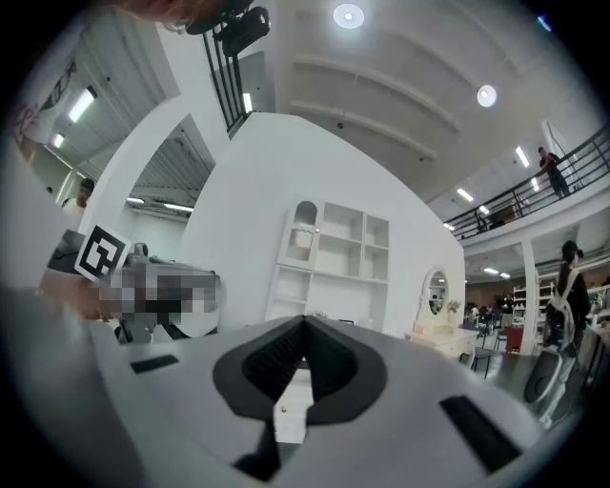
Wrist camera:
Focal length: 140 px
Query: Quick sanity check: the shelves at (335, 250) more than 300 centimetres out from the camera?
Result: No
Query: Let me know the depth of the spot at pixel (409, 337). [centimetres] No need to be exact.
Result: 121 centimetres
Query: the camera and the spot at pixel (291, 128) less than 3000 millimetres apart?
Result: Yes
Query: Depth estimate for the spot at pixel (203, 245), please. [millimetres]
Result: 1310 millimetres
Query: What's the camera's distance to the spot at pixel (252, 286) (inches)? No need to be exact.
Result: 49 inches
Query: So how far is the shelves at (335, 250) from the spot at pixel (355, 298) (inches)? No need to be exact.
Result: 20 inches
